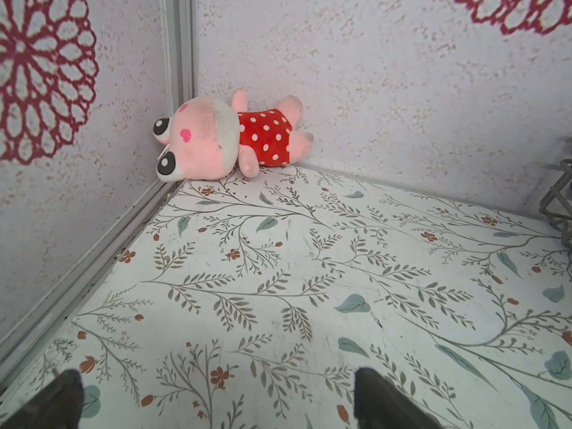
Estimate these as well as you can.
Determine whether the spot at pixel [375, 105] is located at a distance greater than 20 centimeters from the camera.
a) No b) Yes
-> b
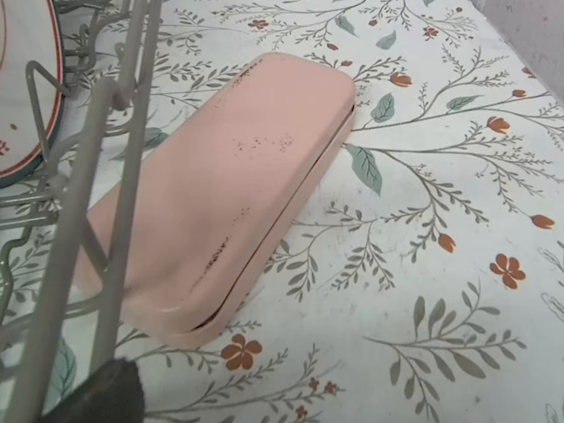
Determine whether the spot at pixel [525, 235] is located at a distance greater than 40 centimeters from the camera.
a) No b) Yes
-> a
